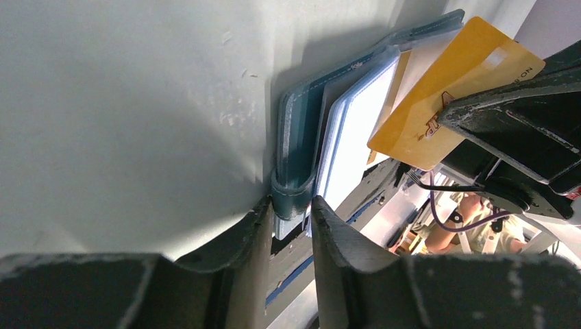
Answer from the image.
(1) Distance of pixel (x=274, y=247) from the lens? I need it in cm.
Solution: 18.9
(2) Tell me the distance between pixel (x=53, y=40) and pixel (x=81, y=90). I need it in cm.
Solution: 1.1
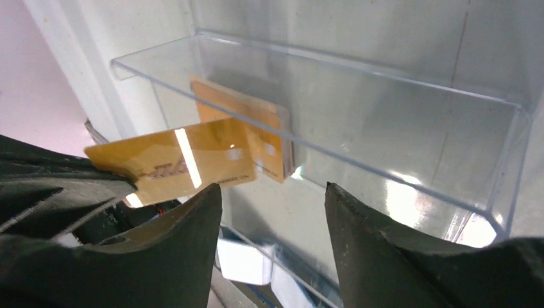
(3) Distance of pixel (x=480, y=219) from the lens? I need it in cm.
Solution: 12.8
(4) Tell me the distance between pixel (x=448, y=219) and pixel (x=160, y=17). I need it in cm.
Solution: 24.2
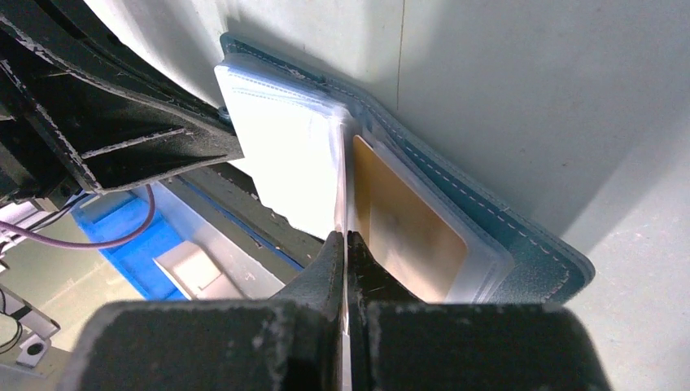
(5) Distance of pixel (x=259, y=53) from the lens? I need it in cm.
Solution: 14.2
(6) Tell me the distance between pixel (x=259, y=53) and pixel (x=673, y=30). I need it in cm.
Solution: 12.6
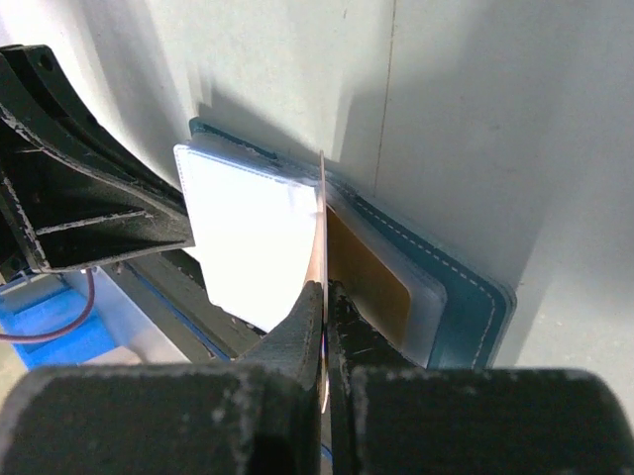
(7) Distance of pixel (x=445, y=255) from the lens? I need it in cm.
Solution: 12.6
(8) Tell me the distance between pixel (x=501, y=363) and pixel (x=445, y=255). I need it in cm.
Solution: 3.9
